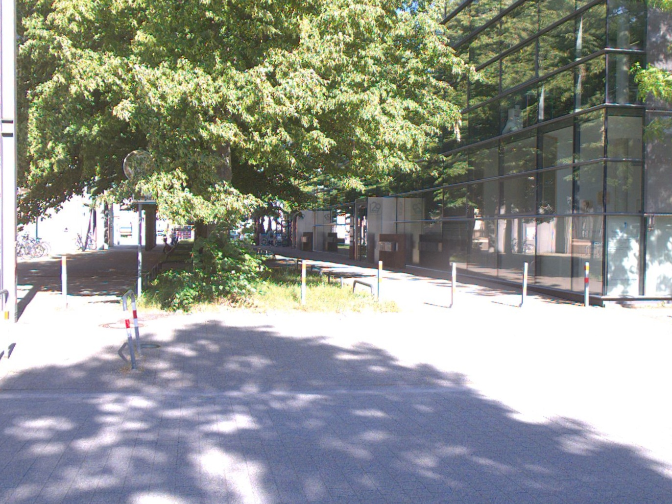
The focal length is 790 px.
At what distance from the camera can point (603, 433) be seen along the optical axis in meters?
6.71

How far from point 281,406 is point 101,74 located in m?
7.15

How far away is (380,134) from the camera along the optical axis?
653 inches

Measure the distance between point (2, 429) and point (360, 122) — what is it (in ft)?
34.3

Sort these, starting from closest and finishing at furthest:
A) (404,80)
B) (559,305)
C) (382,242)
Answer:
(559,305), (404,80), (382,242)

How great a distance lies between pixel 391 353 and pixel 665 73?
7.18 meters

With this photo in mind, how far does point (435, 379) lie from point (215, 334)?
4220 mm

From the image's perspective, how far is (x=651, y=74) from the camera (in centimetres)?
1353

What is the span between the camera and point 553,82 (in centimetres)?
2305

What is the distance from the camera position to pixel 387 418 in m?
7.35

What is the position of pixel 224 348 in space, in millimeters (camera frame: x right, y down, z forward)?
(-1565, 1286, 11209)

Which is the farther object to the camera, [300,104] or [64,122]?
[64,122]

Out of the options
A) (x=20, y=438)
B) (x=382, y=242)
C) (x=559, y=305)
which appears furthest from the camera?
(x=382, y=242)

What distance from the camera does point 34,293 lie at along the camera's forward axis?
748 inches

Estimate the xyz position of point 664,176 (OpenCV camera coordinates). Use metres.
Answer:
(6.90, -1.51, 16.36)

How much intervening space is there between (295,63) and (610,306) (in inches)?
332

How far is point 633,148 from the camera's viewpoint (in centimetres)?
2012

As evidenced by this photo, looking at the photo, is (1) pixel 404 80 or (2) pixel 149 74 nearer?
(2) pixel 149 74

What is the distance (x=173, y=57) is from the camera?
39.3 ft

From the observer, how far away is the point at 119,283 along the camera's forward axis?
2284 cm

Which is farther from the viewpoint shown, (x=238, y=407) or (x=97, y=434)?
(x=238, y=407)

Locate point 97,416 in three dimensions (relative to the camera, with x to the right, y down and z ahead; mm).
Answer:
(-2163, 1417, 7265)

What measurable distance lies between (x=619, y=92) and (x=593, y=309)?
5.94 meters
